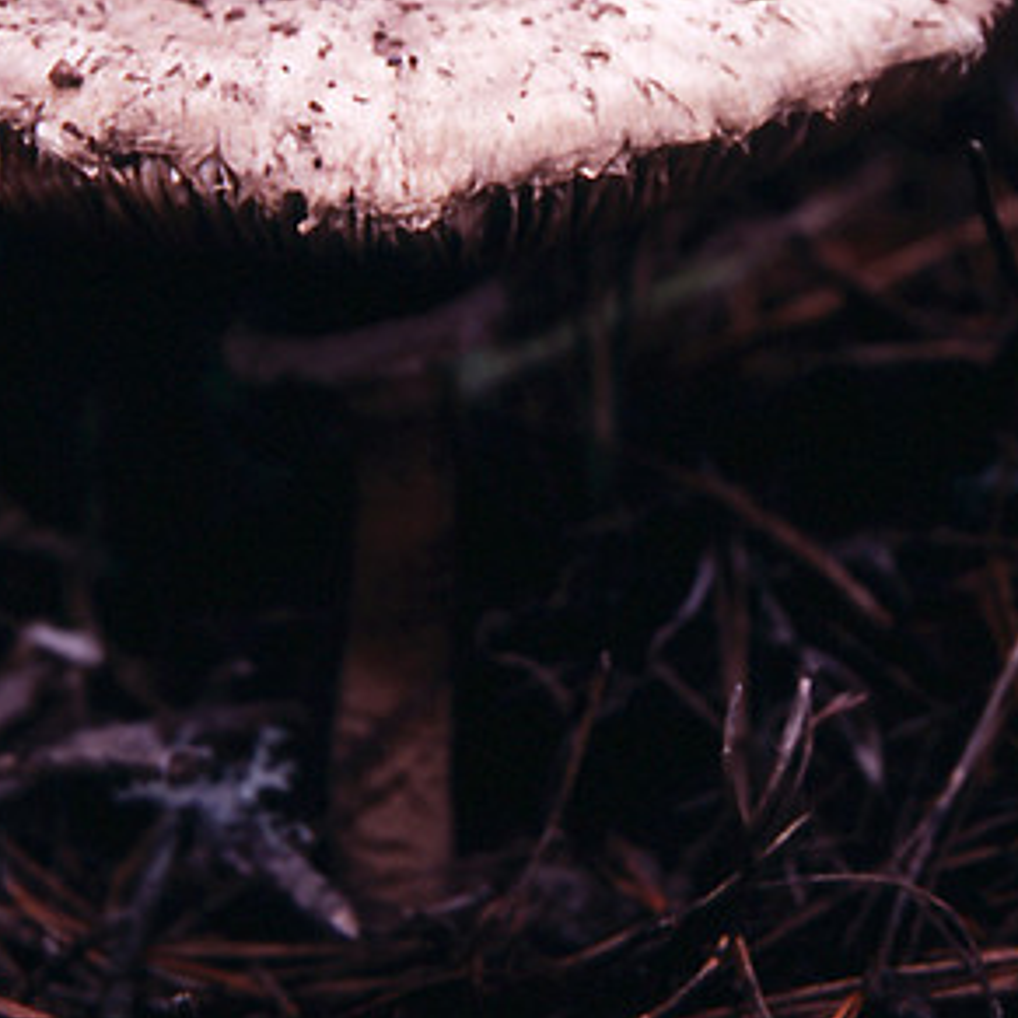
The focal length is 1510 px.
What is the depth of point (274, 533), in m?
0.180
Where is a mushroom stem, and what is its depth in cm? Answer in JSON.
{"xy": [393, 589], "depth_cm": 15.5}
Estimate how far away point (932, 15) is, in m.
0.118
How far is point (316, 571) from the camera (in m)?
0.180
